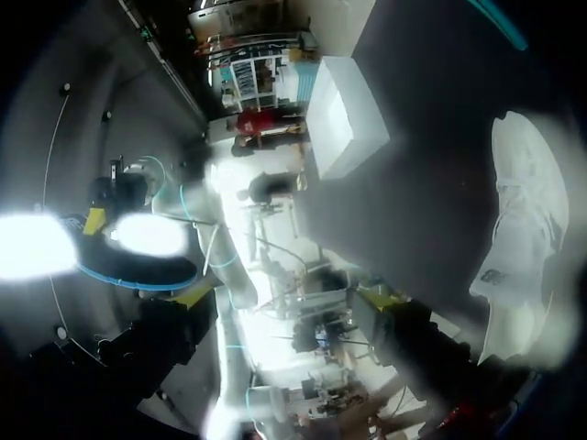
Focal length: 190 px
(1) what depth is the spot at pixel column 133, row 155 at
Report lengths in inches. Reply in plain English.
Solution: In camera coordinates, the spot at pixel column 133, row 155 has a depth of 90.3 in.
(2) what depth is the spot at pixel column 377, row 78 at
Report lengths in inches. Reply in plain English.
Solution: In camera coordinates, the spot at pixel column 377, row 78 has a depth of 13.3 in.
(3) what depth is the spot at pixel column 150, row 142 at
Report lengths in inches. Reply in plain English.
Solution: In camera coordinates, the spot at pixel column 150, row 142 has a depth of 107.3 in.
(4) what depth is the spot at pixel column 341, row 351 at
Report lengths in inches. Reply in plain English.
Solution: In camera coordinates, the spot at pixel column 341, row 351 has a depth of 95.6 in.
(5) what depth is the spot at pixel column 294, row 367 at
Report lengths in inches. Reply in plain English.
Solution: In camera coordinates, the spot at pixel column 294, row 367 has a depth of 167.5 in.
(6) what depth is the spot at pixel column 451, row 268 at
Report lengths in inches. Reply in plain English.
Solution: In camera coordinates, the spot at pixel column 451, row 268 has a depth of 10.0 in.
